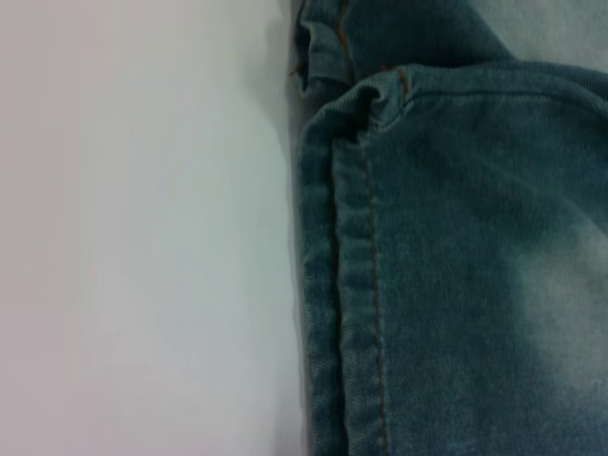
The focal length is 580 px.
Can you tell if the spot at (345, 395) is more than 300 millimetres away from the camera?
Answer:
No.
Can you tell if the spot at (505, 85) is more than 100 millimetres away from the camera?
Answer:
Yes.
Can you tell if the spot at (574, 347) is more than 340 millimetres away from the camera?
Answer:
No.
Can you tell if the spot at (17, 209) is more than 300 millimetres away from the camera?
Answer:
No.
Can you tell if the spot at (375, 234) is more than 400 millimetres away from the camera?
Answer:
No.
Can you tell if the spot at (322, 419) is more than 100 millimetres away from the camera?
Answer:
Yes.
